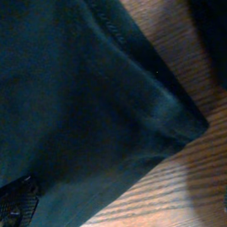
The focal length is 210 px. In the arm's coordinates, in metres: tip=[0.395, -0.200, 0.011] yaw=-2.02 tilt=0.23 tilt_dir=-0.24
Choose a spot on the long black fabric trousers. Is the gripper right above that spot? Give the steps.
Long black fabric trousers: at (26, 94)
Spot straight below the gripper: (131, 170)
Offset right in the picture: about -0.056 m
Offset up in the picture: about 0.040 m
Picture right, in the arm's axes = (cos(yaw), sin(yaw)) = (cos(-2.02), sin(-2.02)) = (-0.434, -0.901)
Picture up, in the arm's axes = (-sin(yaw), cos(yaw)) = (0.901, -0.434)
Move = offset right * picture right + offset up * picture up = -0.056 * (-0.434, -0.901) + 0.040 * (0.901, -0.434) = (0.060, 0.033) m
Target = tip + move = (0.395, -0.200) + (0.060, 0.033) = (0.455, -0.167) m
Length of the move = sqrt(0.060^2 + 0.033^2) = 0.068 m
Lined up (within 0.02 m)? 0.068 >= 0.02, so no
